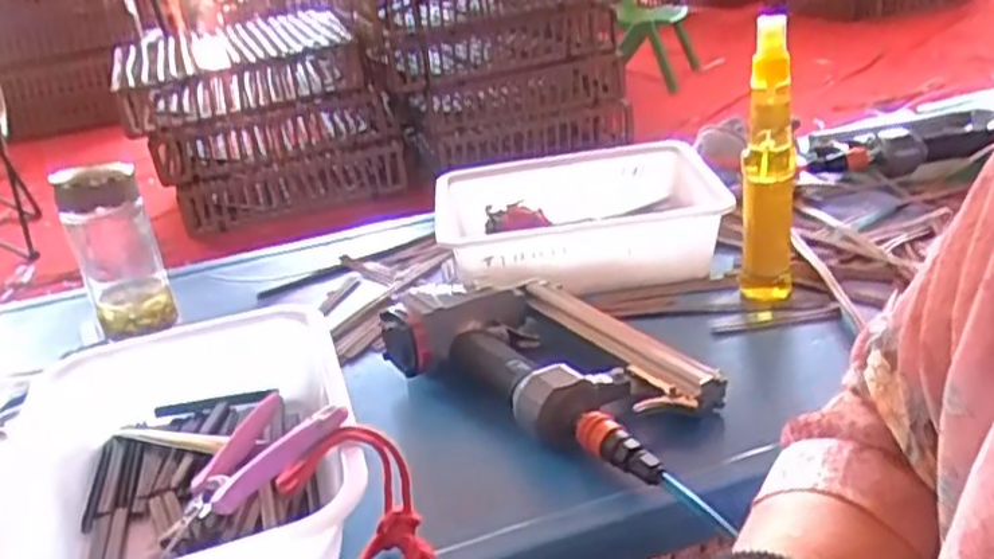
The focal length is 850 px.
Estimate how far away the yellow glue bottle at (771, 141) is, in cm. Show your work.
Edge pixels: (771, 14), (766, 302)
Actual size ≈ 24.5 cm
Apparent size = √((771 − 766)² + (302 − 14)²) = 288 px
Distance = focal length × actual size / apparent size = 850 × 24.5 / 288 = 72.3 cm
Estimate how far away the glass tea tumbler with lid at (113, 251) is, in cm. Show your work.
Edge pixels: (88, 165), (141, 335)
Actual size ≈ 16.3 cm
Apparent size = √((141 − 88)² + (335 − 165)²) = 178 px
Distance = focal length × actual size / apparent size = 850 × 16.3 / 178 = 77.8 cm
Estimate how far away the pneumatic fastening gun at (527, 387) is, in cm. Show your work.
Edge pixels: (380, 327), (663, 467)
Actual size ≈ 23.6 cm
Apparent size = √((663 − 380)² + (467 − 327)²) = 316 px
Distance = focal length × actual size / apparent size = 850 × 23.6 / 316 = 63.5 cm
